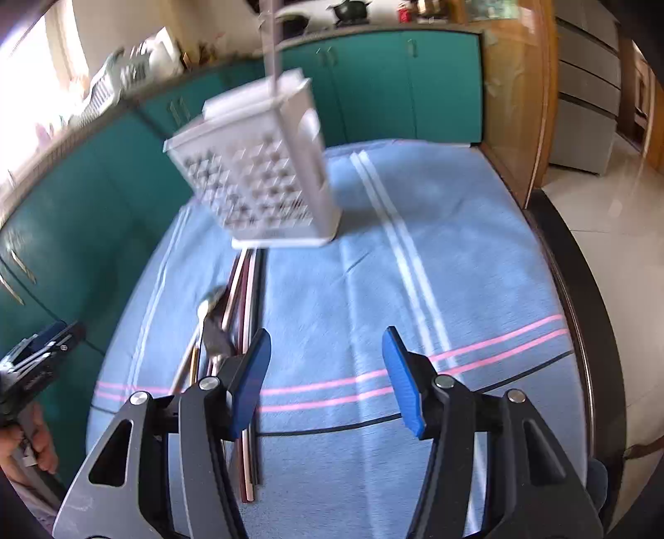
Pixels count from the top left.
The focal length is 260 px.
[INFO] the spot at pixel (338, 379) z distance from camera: 18 cm
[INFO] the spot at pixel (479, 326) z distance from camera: 17 cm
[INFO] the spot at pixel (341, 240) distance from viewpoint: 27 cm
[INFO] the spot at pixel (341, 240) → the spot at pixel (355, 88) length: 129 cm
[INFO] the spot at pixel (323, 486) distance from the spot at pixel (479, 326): 16 cm
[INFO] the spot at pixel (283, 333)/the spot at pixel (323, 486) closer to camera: the spot at pixel (323, 486)
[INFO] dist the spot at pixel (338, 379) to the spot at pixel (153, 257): 35 cm
